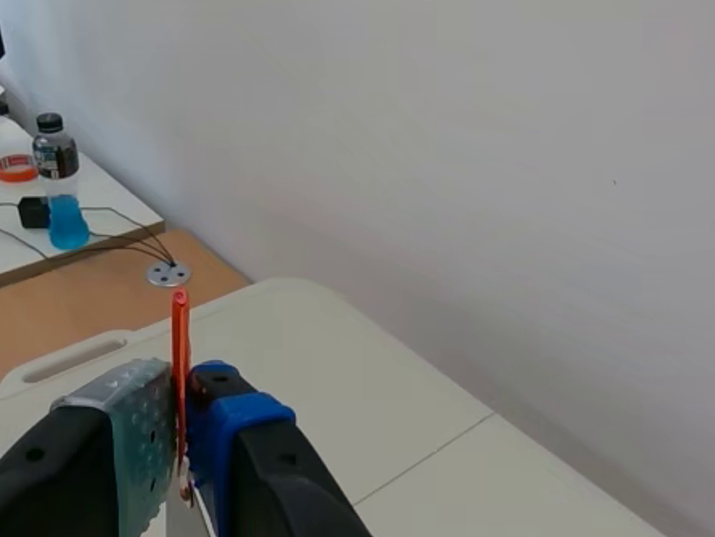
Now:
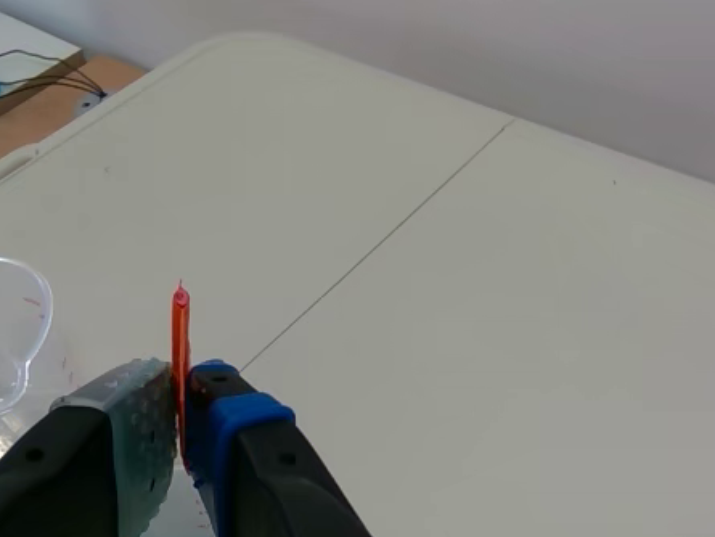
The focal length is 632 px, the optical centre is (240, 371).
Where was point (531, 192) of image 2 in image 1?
[494, 477]
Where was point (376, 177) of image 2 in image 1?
[381, 435]
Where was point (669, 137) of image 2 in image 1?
[617, 442]
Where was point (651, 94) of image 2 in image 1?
[606, 407]
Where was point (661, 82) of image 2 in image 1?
[614, 402]
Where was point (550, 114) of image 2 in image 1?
[530, 396]
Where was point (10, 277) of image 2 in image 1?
hidden
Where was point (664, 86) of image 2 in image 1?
[616, 405]
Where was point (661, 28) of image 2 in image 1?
[616, 365]
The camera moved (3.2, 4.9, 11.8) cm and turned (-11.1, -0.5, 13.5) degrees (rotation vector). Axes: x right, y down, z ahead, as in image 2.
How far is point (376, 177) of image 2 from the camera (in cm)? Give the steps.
Match in image 1: (381, 435)
Lens distortion: small
With the camera's turn undone = (381, 435) rotated by (11.1, 0.5, -13.5) degrees = (384, 278)
Parallax in y = 278 - 177 = 101 px
Pixels from centre = 278 - 371 = -93 px
Depth = (focal length * move down - pixels from centre * move ahead) / parallax = (632 * 4.9 - (-93) * 11.8) / 101 = (3096.8 - (-1097.4)) / 101 = 4194.2 / 101 = 41.5 cm
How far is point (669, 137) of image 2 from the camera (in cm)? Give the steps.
Match in image 1: (617, 442)
Lens distortion: too large to triangulate
Depth by eye ~ 50.0 cm
